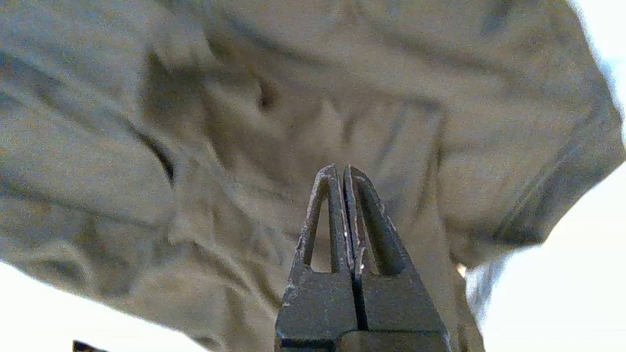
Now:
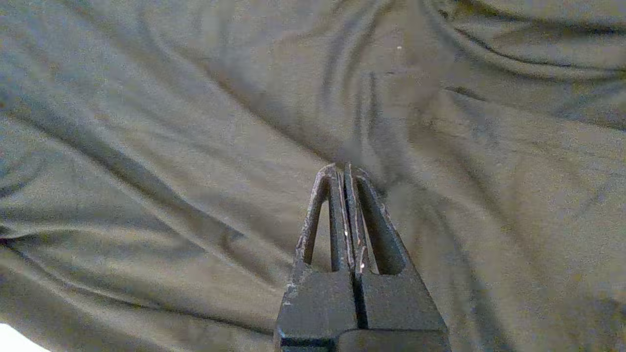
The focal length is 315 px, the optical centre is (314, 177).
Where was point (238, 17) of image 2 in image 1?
out of view
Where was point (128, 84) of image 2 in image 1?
out of view
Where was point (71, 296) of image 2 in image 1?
out of view
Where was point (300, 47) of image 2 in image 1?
out of view
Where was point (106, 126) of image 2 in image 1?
out of view
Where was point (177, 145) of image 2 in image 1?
out of view
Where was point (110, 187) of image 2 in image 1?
out of view
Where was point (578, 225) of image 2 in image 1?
[398, 56]
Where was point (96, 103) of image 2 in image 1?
out of view
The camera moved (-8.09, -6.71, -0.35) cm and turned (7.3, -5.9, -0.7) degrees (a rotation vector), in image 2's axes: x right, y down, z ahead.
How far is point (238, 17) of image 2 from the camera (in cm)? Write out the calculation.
In image 1: out of view, so can't triangulate
Depth by eye ≈ 20.0 cm
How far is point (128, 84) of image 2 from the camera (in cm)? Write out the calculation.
In image 1: out of view, so can't triangulate
Depth by eye ≈ 21.5 cm
